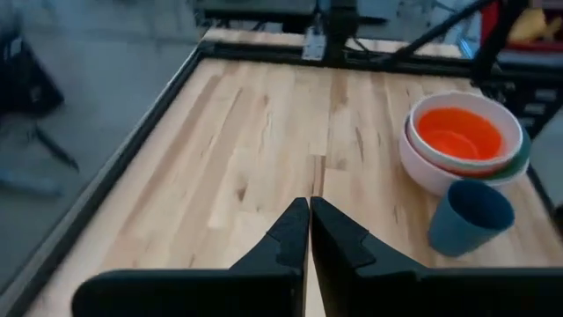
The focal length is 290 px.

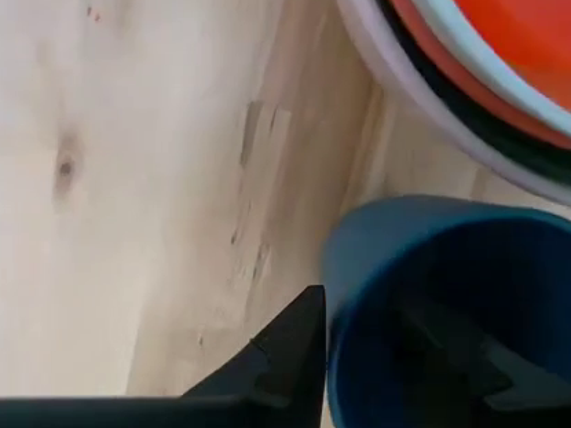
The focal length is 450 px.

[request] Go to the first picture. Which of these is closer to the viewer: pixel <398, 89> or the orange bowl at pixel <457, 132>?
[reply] the orange bowl at pixel <457, 132>
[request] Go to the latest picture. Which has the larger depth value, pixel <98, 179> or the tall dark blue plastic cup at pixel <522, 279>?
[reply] pixel <98, 179>
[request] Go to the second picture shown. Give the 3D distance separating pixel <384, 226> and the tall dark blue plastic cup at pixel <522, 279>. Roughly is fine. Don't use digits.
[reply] two inches
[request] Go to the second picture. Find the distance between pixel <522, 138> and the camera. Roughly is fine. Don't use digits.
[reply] four inches
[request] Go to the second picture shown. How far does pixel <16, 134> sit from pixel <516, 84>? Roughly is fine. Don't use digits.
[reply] seven inches
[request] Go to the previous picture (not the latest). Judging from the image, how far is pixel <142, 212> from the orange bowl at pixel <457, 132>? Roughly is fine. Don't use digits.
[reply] twenty-one inches
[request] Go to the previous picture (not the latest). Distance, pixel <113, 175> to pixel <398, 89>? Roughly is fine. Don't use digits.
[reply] twenty-five inches
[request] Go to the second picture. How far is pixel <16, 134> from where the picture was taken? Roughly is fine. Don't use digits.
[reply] seven inches
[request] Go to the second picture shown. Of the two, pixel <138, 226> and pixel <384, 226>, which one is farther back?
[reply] pixel <138, 226>
